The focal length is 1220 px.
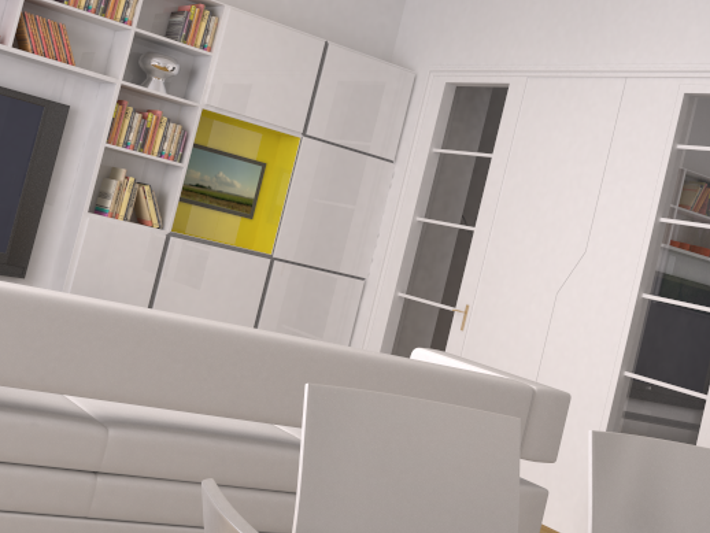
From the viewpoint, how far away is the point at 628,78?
21.5 feet

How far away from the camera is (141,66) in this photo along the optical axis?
7.52 meters

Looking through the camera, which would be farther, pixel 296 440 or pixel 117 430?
pixel 296 440

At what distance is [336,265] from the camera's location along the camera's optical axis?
8233 mm

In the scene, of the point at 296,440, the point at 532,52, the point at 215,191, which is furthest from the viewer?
the point at 215,191

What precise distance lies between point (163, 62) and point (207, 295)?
1.48 meters

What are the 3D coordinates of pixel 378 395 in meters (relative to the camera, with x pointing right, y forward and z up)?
(0.04, 2.17, -0.23)

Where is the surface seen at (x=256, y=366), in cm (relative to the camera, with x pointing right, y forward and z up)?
(-29, 370, -30)

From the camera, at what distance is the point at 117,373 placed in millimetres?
3476

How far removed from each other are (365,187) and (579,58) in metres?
1.92

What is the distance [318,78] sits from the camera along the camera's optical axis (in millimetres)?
7995

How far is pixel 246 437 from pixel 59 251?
159 inches

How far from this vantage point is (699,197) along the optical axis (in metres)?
6.03

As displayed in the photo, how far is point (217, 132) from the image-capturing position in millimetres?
7987

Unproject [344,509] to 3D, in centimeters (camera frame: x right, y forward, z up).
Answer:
(-2, 207, -41)

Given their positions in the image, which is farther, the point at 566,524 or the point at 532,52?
the point at 532,52

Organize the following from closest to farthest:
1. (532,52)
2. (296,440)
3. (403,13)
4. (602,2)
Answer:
(296,440)
(602,2)
(532,52)
(403,13)

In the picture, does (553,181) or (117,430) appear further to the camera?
(553,181)

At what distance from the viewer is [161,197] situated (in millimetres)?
7802

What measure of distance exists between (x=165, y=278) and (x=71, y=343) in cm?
425

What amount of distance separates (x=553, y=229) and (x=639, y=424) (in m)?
1.30

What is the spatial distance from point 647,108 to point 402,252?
7.29 ft

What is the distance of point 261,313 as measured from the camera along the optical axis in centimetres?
802
